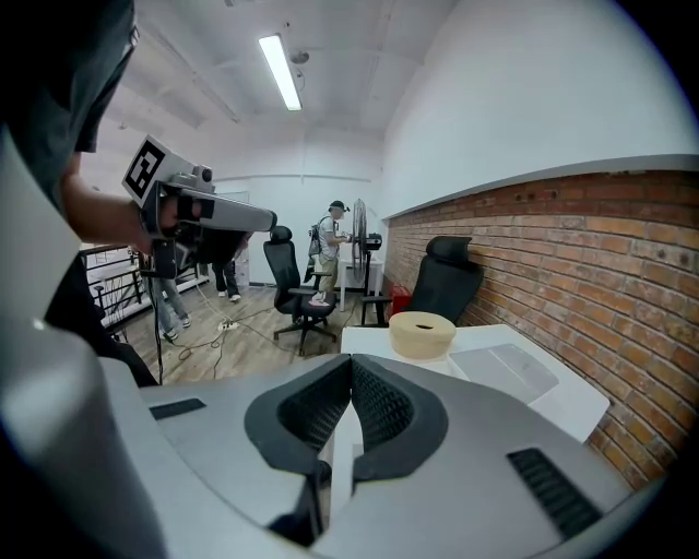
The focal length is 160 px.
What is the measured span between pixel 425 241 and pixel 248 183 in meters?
3.227

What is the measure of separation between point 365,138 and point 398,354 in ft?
11.504

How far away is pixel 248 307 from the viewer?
225.2cm

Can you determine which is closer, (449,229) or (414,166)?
(449,229)

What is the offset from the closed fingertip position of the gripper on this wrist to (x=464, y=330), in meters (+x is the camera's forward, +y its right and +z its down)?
(0.509, 0.494, 0.181)

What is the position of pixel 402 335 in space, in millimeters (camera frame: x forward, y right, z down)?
(461, 150, 176)

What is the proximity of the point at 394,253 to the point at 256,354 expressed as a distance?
216.1 centimetres

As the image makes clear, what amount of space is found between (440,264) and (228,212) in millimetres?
1163

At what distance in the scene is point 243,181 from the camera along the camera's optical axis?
102.94 inches

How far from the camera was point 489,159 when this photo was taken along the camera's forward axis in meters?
0.579

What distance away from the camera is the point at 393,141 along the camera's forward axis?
205.1 cm

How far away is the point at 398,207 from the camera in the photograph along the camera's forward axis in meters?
1.938

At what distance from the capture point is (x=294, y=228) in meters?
2.893

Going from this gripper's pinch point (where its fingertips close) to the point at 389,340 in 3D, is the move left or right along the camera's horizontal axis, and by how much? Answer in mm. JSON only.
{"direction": "right", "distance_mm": 140}

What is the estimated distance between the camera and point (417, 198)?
4.634 ft

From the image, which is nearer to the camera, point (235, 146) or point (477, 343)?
point (477, 343)

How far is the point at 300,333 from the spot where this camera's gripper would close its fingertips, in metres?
1.867

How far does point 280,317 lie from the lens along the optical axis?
2.083 meters

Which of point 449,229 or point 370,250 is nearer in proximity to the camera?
point 449,229

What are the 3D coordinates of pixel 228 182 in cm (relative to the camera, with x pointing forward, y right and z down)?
(259.1, -241.7, -183.9)

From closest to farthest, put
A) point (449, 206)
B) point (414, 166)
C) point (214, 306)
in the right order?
point (449, 206), point (414, 166), point (214, 306)

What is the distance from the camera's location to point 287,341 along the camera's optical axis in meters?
1.628

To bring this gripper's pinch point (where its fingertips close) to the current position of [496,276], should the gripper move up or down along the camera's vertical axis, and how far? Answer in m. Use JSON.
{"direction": "up", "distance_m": 0.048}

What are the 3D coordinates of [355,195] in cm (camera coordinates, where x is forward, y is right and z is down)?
(283.0, 7.6, -144.5)

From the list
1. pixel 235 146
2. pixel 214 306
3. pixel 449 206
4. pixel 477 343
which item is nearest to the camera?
pixel 477 343

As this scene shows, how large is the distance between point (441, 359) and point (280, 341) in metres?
1.613

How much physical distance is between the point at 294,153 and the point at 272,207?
1098 mm
